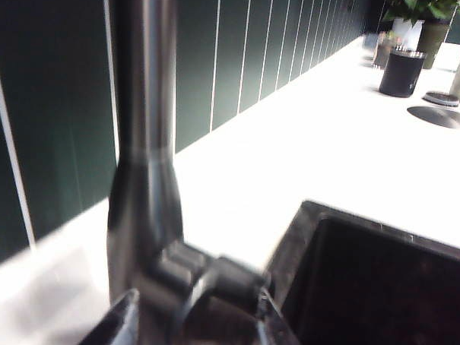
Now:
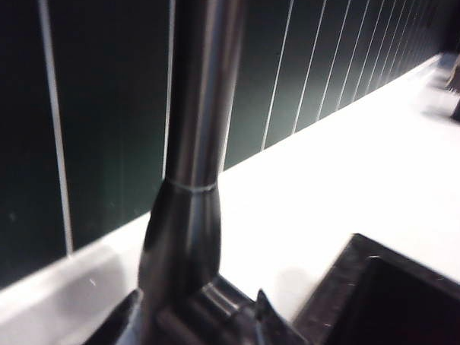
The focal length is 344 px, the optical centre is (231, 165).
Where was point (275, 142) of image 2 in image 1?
[222, 123]
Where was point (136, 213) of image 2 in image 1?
[94, 200]
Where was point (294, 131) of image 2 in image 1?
[238, 112]
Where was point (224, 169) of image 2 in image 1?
[176, 150]
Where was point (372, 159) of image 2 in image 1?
[313, 133]
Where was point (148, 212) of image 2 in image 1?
[106, 197]
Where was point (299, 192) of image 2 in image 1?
[250, 170]
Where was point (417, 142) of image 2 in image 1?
[351, 115]
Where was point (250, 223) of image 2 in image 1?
[207, 203]
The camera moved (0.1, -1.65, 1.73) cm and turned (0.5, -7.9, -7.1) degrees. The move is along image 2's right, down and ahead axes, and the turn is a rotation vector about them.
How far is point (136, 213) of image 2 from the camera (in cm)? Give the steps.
Match in image 1: (94, 200)
Lens distortion: small
Without the rotation = (94, 200) rotated by (-0.5, 7.9, 7.1) degrees = (143, 188)
Shift in y = 188 − 213 = -25 px
Pixels from centre = 188 − 165 = 23 px
Depth = (focal length × move down − pixels from centre × move ahead) ÷ shift = (344 × (-1.65) − 23 × 1.73) ÷ (-25) = (-567.6 − 39.79) ÷ (-25) = -607.39 ÷ (-25) = 24.3 cm
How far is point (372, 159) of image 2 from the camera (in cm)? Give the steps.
Match in image 1: (313, 133)
Lens distortion: small
Without the rotation = (313, 133) rotated by (-0.5, 7.9, 7.1) degrees = (368, 149)
Shift in y = 149 − 159 = -10 px
Pixels from centre = 149 − 165 = -16 px
Depth = (focal length × move down − pixels from centre × move ahead) ÷ shift = (344 × (-1.65) − (-16) × 1.73) ÷ (-10) = (-567.6 − (-27.68)) ÷ (-10) = -539.92 ÷ (-10) = 54.0 cm
